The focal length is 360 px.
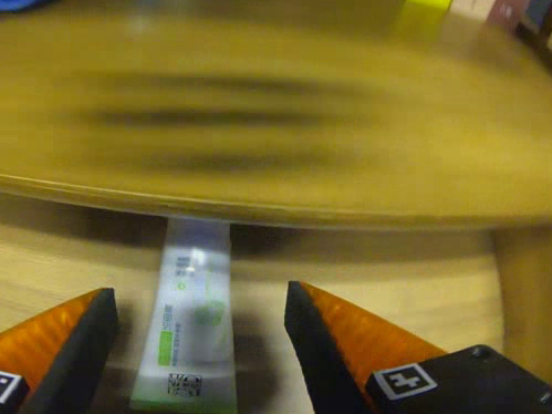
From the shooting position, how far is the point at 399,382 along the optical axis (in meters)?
0.077

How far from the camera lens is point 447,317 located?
0.695 ft

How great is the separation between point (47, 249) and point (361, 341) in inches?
7.43

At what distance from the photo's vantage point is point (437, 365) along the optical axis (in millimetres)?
82

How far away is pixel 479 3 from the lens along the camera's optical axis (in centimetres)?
25.4

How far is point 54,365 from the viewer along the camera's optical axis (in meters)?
0.082

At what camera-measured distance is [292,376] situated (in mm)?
185

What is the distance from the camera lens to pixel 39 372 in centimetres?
7.7

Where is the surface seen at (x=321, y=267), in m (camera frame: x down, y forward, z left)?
(0.043, 0.221, -0.029)

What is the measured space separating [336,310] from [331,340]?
21 mm

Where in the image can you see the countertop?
(195, 117)

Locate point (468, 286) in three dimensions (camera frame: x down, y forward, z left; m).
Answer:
(0.067, 0.224, -0.137)

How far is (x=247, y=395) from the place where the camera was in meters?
0.175
